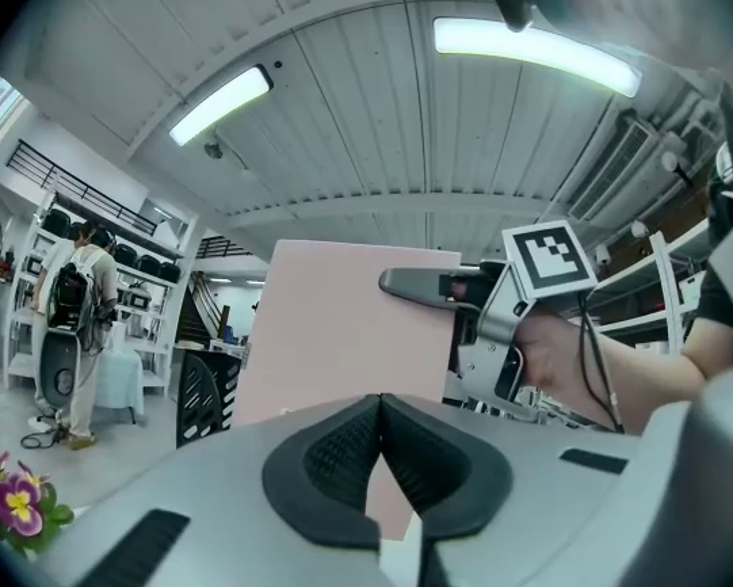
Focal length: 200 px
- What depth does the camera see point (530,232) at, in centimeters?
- 13.2 cm.
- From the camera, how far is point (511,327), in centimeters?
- 12.3 cm.
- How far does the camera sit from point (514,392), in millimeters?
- 127 mm.
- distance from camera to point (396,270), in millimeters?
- 193 mm.
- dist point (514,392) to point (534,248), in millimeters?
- 113 mm.
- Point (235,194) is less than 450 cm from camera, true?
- Yep.
